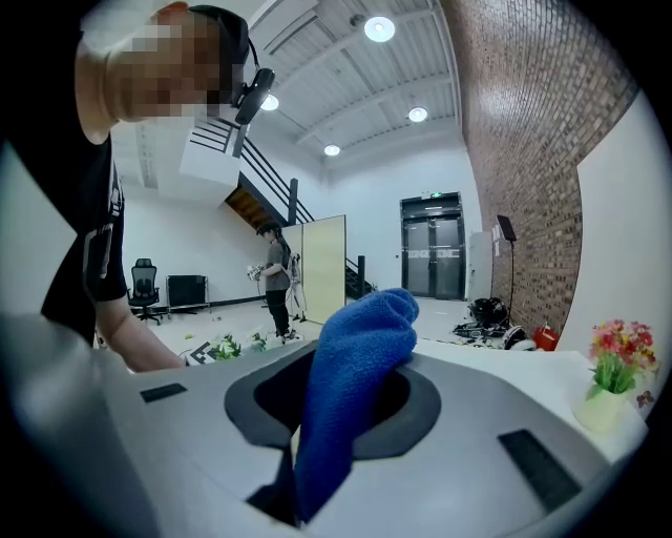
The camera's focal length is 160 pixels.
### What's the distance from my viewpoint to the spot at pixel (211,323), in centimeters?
around 232.9 centimeters

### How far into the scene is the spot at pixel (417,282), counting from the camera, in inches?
around 184.3 inches

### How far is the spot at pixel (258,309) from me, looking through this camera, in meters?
around 3.448 meters

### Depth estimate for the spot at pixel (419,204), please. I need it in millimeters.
around 4515 millimeters

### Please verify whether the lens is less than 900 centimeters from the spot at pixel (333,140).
yes

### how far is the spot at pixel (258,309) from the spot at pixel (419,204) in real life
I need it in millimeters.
around 5484 millimeters

